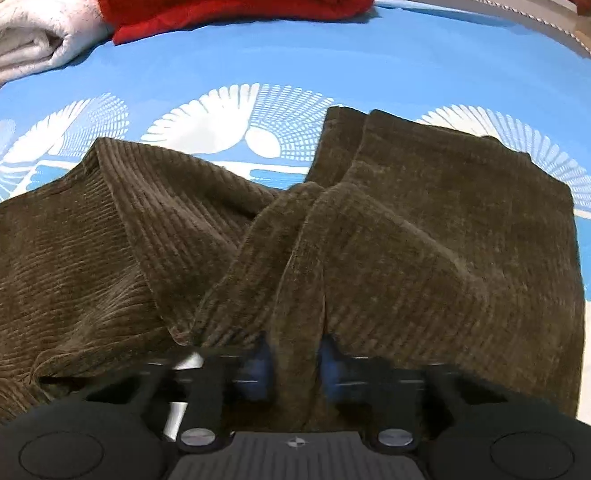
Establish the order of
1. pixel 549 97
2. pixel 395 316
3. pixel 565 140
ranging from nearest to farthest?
pixel 395 316 < pixel 565 140 < pixel 549 97

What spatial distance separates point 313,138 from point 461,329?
241 mm

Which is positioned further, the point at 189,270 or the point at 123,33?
the point at 123,33

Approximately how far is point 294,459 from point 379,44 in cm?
58.9

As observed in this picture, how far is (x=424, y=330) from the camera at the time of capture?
0.522 ft

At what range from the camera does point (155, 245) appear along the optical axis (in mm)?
199

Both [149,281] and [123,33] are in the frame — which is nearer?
[149,281]

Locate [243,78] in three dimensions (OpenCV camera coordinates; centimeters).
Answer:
(-7.2, -22.5, 42.2)

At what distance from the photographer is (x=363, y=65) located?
435 mm

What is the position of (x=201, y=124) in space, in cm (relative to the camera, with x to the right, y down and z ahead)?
(-10.9, -13.6, 36.3)

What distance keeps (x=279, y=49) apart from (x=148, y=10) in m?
0.346

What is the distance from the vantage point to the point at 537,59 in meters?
0.502

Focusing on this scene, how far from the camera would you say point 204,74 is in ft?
1.439

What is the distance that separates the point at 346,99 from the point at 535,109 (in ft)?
0.987

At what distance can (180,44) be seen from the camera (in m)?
0.528

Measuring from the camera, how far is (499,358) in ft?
0.548

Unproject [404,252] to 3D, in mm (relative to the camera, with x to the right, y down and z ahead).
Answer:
(58, 6, 172)

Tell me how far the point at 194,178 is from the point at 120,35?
0.628m

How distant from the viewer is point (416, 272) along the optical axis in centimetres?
17.2

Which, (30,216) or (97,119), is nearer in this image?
(30,216)

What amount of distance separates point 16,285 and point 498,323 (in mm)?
390

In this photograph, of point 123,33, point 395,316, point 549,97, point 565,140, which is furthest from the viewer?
point 123,33

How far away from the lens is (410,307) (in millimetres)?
163
